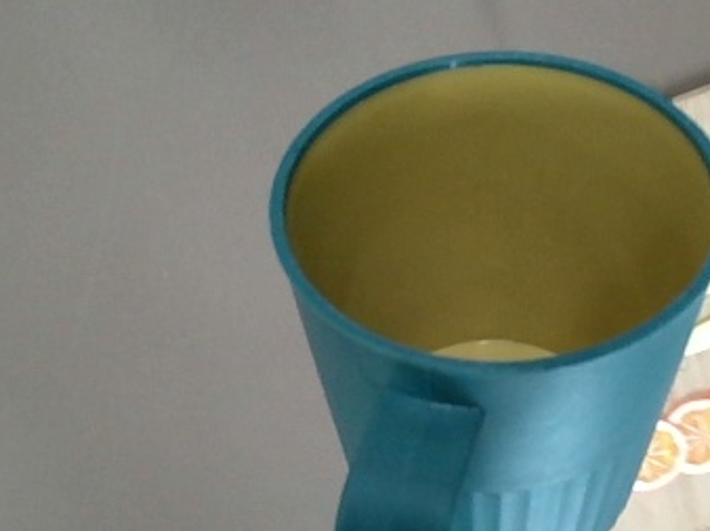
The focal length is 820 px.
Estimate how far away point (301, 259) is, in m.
0.151
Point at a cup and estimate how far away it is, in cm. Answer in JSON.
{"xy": [503, 309], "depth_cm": 21.7}
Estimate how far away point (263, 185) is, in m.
0.480
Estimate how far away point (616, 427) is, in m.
0.141
